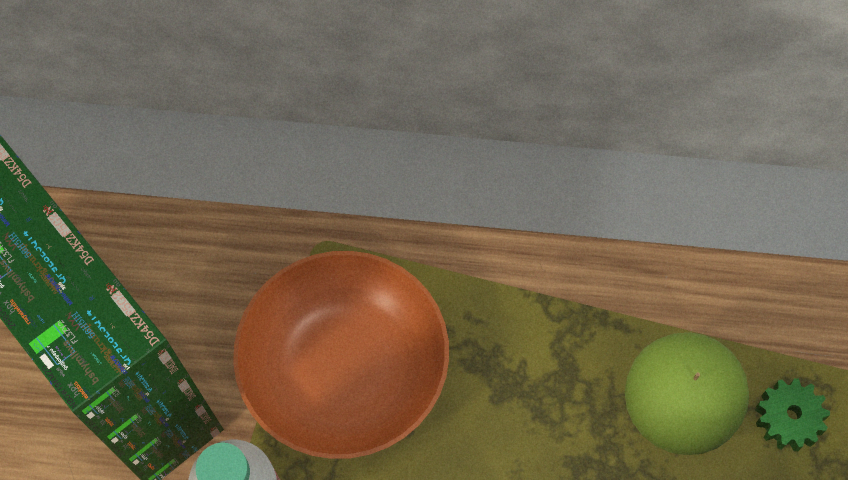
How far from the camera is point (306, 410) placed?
985mm

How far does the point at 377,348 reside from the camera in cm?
100.1

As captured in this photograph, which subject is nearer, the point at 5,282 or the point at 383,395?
the point at 5,282

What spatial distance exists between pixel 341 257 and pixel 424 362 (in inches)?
3.63

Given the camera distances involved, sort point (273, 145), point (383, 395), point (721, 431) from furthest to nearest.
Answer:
1. point (273, 145)
2. point (383, 395)
3. point (721, 431)

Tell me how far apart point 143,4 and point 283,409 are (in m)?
0.663

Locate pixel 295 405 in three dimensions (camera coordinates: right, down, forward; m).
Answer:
(-0.087, 0.113, 0.985)

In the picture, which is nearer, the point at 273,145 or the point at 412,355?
the point at 412,355

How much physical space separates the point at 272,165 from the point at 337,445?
0.794 metres

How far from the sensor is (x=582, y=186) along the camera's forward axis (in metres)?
1.698

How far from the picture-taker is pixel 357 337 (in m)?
1.004

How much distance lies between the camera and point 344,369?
3.269 feet

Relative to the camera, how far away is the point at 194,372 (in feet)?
3.288

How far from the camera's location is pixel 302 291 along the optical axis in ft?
3.297

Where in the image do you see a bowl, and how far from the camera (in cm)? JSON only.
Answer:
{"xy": [341, 354], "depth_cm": 100.0}

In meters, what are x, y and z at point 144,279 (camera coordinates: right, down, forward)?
(-0.198, 0.028, 1.027)

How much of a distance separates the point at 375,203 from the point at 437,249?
66.9 cm

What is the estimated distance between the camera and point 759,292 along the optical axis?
101.5cm
